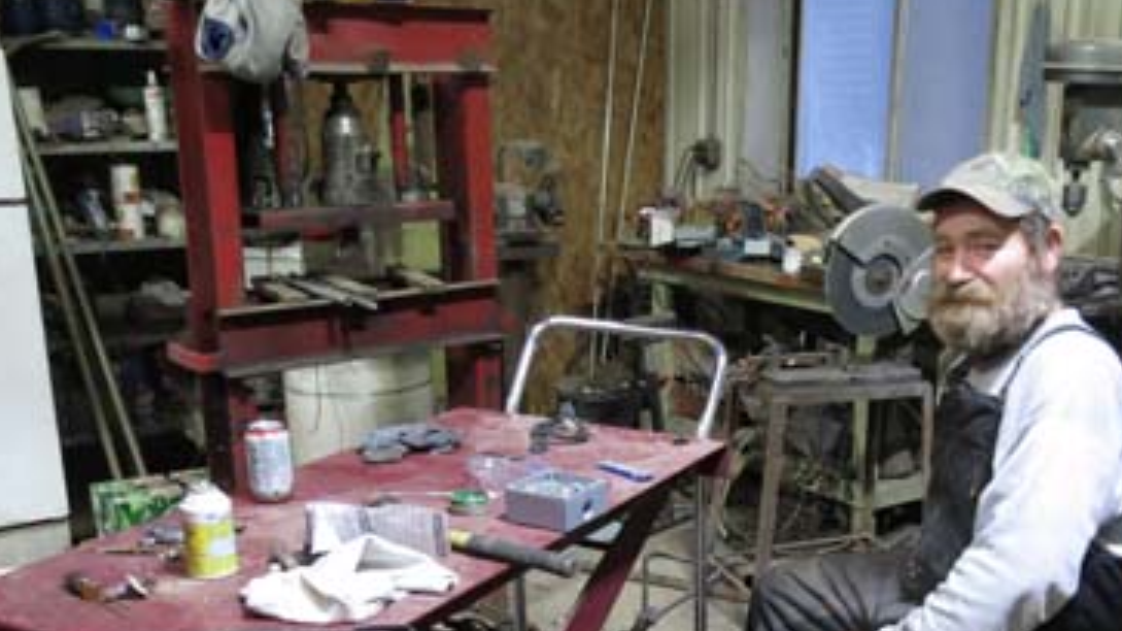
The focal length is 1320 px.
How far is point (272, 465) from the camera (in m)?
2.029
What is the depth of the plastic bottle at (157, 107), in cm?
407.8
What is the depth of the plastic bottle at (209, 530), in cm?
176.1
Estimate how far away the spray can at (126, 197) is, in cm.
408.6
